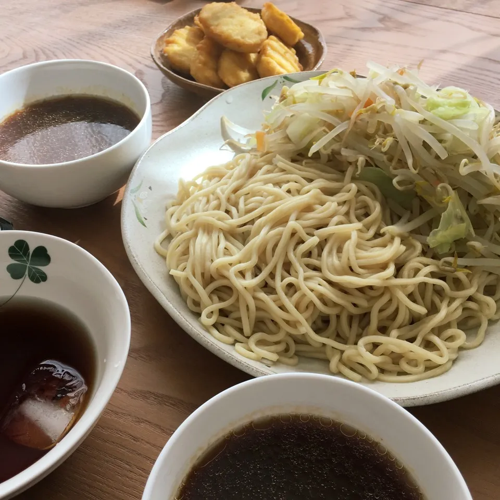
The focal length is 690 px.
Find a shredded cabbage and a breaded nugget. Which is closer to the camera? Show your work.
Shredded cabbage: at (451, 226), depth ≈ 42.9 cm
Breaded nugget: at (207, 63), depth ≈ 55.1 cm
Depths: 42.9 < 55.1
Closer: shredded cabbage
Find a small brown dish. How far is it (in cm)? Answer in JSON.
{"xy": [302, 49], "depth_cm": 58.5}
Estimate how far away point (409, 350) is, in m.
0.411
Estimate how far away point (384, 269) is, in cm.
43.5
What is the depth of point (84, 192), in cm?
45.9
